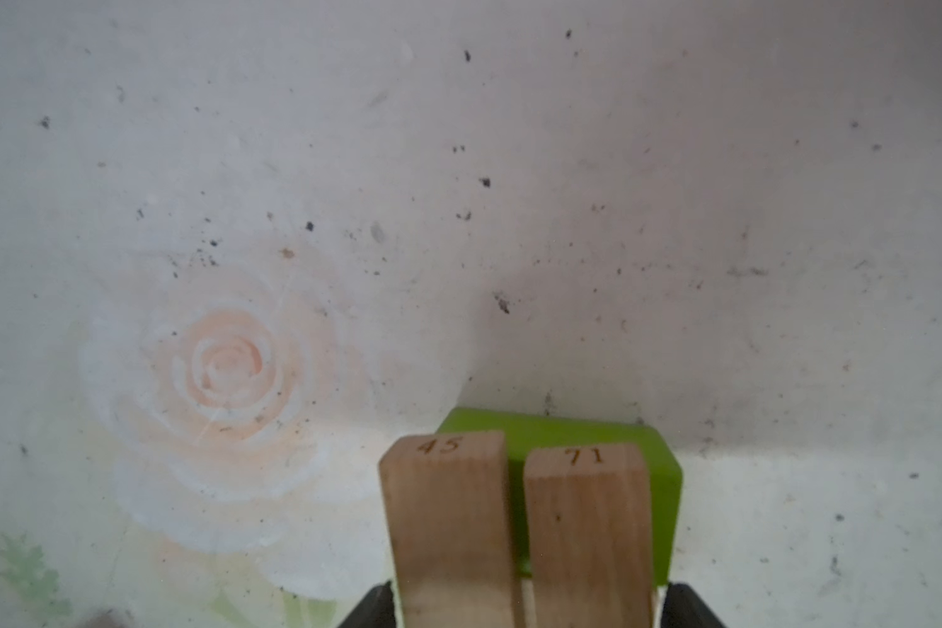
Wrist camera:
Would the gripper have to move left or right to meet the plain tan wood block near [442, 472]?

left

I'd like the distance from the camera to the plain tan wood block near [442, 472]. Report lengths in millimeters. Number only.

81

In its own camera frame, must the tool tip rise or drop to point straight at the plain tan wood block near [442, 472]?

up

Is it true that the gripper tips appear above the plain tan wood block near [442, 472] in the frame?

no

